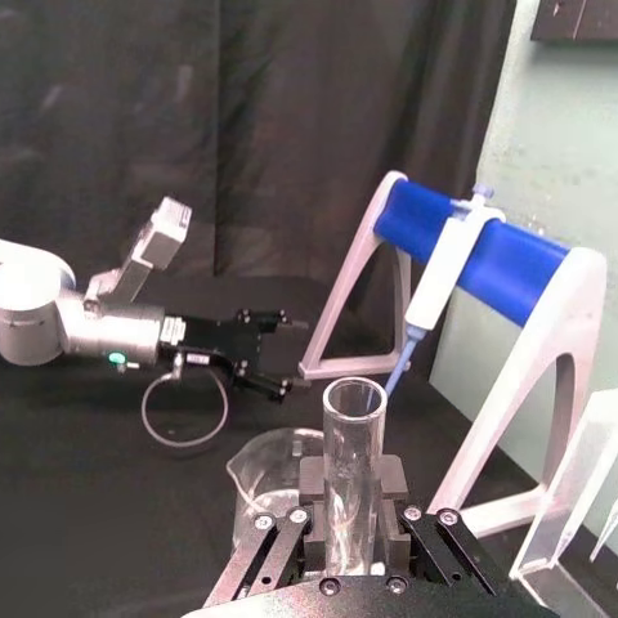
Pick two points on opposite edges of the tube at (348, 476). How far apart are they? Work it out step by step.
Real size ~ 1.5 cm
Opposite edges: (325, 476), (379, 476)
Size in the image = 379 - 325 = 54 px
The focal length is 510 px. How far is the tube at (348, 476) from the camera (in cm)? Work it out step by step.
Depth = focal length * real size / size in the image = 510 * 1.5 / 54 = 14.2 cm
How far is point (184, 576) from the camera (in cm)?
39.1
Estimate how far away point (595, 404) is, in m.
0.354
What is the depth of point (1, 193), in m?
0.754
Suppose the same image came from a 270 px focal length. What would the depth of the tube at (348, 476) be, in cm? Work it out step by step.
Depth = focal length * real size / size in the image = 270 * 1.5 / 54 = 7.5 cm
